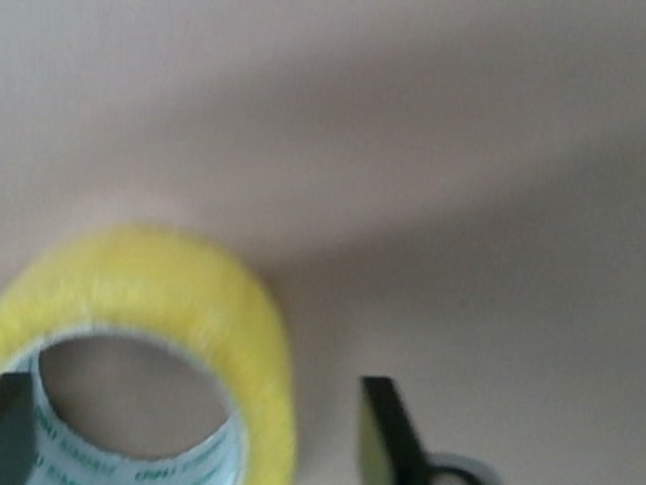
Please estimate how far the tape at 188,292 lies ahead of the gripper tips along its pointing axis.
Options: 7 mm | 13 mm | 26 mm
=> 26 mm
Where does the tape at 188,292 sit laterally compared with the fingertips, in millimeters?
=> left by 5 mm
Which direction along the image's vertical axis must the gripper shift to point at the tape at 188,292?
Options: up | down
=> up
